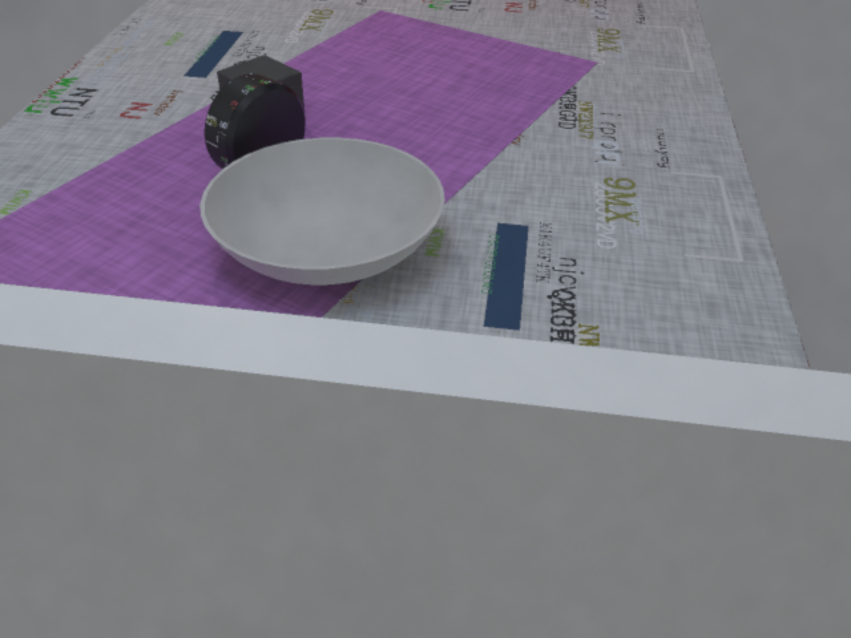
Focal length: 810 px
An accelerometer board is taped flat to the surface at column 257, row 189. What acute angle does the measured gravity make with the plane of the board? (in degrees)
42

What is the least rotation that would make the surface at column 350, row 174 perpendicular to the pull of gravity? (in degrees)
47

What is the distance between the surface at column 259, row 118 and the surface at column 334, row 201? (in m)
0.088

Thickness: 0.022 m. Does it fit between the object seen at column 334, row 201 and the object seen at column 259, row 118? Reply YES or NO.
NO.

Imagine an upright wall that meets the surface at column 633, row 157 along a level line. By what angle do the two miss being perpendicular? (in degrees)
0

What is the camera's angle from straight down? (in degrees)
49

